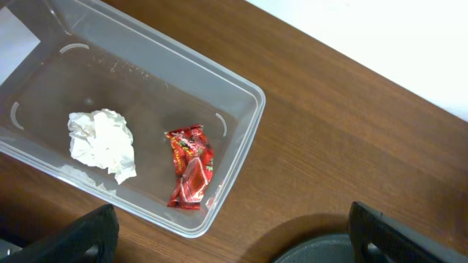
If I wanted my jaws lined up with the white tissue wad located at <101, 148>, how far would I slide sideways? Answer in a sentence. Answer: Taken left-right from the claw, the white tissue wad located at <101, 148> is located 16.8 cm to the left.
what's the forward distance to the white tissue wad located at <101, 148> from the fingertips along the tool axis
Answer in a sentence. Answer: The approach depth from the fingertips to the white tissue wad located at <101, 148> is about 18.7 cm.
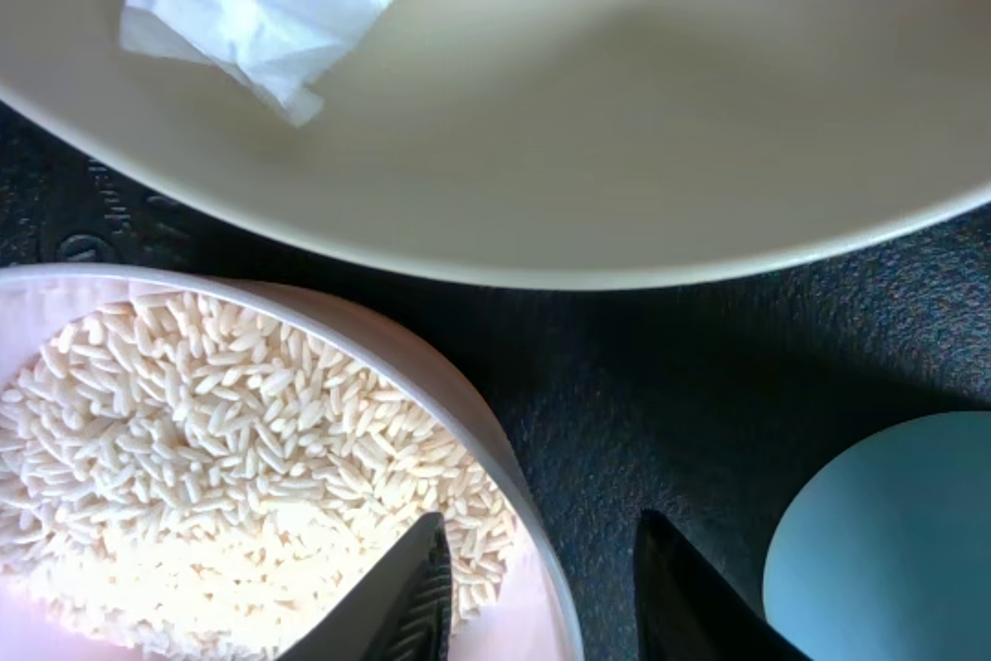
If I wanted my jaws lined up with the white rice located at <211, 465>, how far would I slide sideways? Answer in a sentence. Answer: Taken left-right from the claw, the white rice located at <211, 465> is located 6.0 cm to the left.
what's the forward distance to the white rice located at <211, 465> from the fingertips along the tool axis
Answer in a sentence. Answer: The approach depth from the fingertips to the white rice located at <211, 465> is about 1.5 cm.
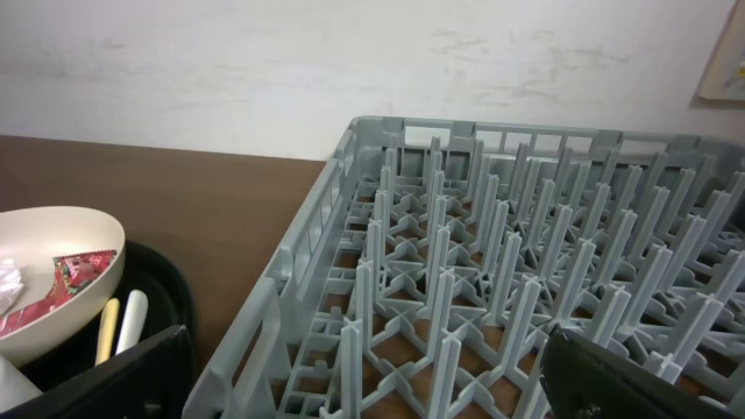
If I wanted my jaws lined up with the red wrapper located at <78, 268>, how far would I slide sideways? Answer in a sentence. Answer: Taken left-right from the claw, the red wrapper located at <78, 268> is located 25.8 cm to the left.
what's the forward distance to the red wrapper located at <78, 268> from the fingertips along the tool axis
Answer in a sentence. Answer: The approach depth from the fingertips to the red wrapper located at <78, 268> is about 20.5 cm.
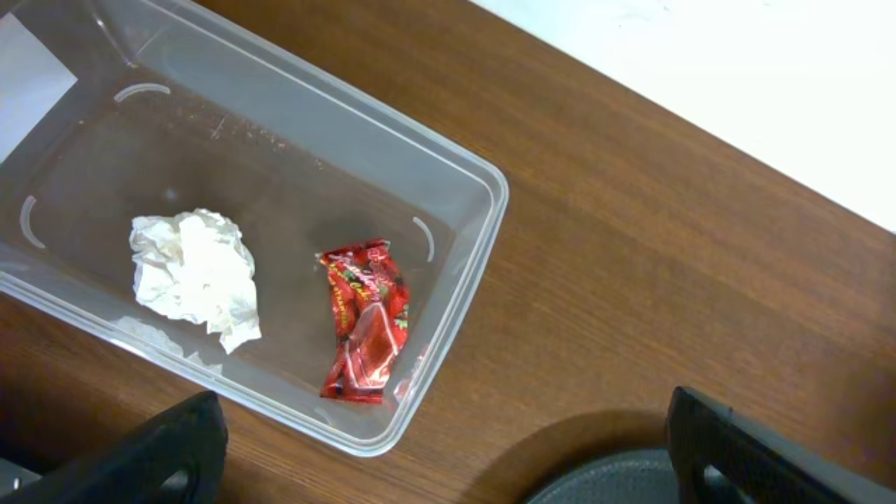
If I wanted my jaws lined up with the tissue wad located at <193, 284>, how far would I slide sideways? Answer in a sentence. Answer: Taken left-right from the claw, the tissue wad located at <193, 284> is located 16.7 cm to the left.
what's the forward distance to the tissue wad located at <193, 284> from the fingertips along the tool axis
Answer in a sentence. Answer: The approach depth from the fingertips to the tissue wad located at <193, 284> is about 18.4 cm.
